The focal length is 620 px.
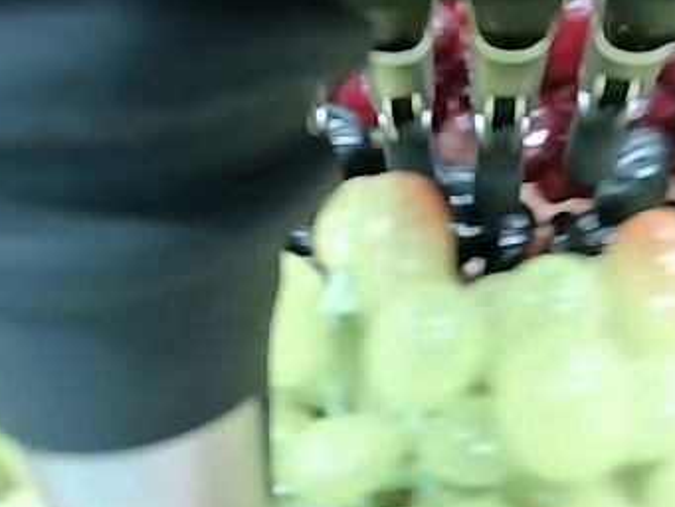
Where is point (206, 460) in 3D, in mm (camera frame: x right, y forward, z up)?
(-14, 66, -22)

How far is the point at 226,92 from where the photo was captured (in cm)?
5.0

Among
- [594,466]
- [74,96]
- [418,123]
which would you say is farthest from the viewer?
[418,123]

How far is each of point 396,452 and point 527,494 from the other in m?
0.028

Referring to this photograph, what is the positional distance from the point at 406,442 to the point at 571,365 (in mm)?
38

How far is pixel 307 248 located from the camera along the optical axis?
0.176m

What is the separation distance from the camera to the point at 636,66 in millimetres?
132

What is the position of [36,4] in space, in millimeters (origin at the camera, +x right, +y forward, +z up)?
(-19, 45, 15)

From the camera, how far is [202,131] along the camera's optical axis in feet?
0.167

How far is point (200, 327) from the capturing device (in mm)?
59

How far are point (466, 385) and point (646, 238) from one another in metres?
0.051

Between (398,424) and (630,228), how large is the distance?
0.067 m

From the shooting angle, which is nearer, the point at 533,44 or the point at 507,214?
the point at 533,44

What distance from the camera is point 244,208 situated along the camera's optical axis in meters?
0.056

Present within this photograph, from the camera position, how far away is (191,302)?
0.057 metres

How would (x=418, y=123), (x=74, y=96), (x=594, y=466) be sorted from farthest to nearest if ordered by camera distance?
(x=418, y=123) > (x=594, y=466) > (x=74, y=96)

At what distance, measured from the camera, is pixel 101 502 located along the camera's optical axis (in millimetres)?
66

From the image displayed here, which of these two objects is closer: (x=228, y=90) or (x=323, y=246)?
(x=228, y=90)

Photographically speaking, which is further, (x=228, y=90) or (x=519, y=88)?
(x=519, y=88)

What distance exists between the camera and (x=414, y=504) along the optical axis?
12.4 cm

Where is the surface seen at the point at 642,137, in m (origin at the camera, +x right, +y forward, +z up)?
(0.089, 0.182, 0.034)

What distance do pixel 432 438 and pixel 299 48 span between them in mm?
89
